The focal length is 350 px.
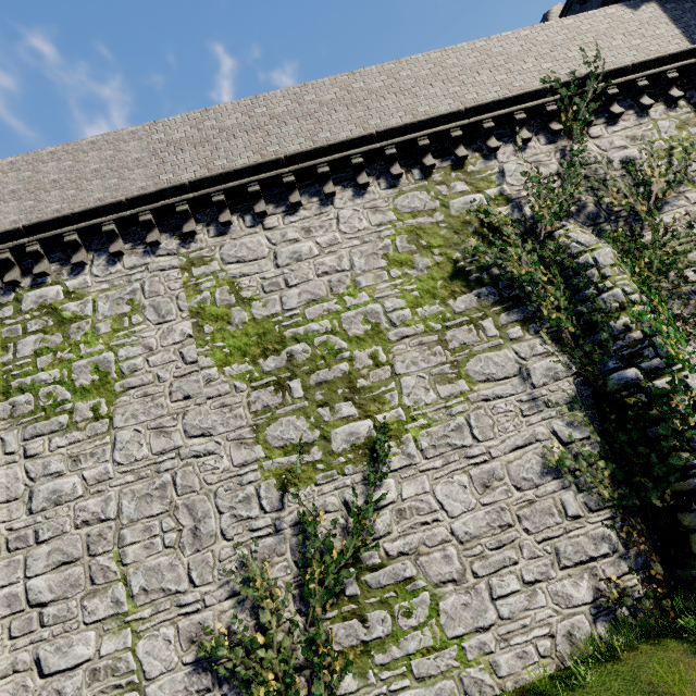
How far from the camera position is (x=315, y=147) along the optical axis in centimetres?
970

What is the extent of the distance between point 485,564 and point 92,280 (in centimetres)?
1172

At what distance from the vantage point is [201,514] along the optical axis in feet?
24.9

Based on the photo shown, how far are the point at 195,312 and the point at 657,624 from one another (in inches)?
471

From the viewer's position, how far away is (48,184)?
377 inches

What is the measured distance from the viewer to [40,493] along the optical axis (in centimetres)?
778

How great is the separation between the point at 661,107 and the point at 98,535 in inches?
751

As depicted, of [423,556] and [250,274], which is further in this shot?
[250,274]

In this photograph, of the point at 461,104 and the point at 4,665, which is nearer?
the point at 4,665

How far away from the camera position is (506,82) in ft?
33.9

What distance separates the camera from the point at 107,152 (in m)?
9.84

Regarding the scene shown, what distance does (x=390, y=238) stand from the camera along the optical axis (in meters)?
9.48

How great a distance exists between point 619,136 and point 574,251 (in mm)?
4745

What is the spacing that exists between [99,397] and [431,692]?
9.45 m

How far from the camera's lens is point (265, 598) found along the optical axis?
7.01 m

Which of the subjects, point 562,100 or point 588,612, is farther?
point 562,100

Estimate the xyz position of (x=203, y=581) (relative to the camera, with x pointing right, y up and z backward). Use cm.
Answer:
(-300, -485, -724)

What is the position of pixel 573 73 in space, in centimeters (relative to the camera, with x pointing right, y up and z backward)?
(660, 803, -1018)

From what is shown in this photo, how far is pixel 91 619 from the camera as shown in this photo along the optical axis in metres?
7.08

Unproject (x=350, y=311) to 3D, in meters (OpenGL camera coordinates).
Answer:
(0.07, 0.93, -8.89)

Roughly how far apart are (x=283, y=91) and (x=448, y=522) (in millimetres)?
12446
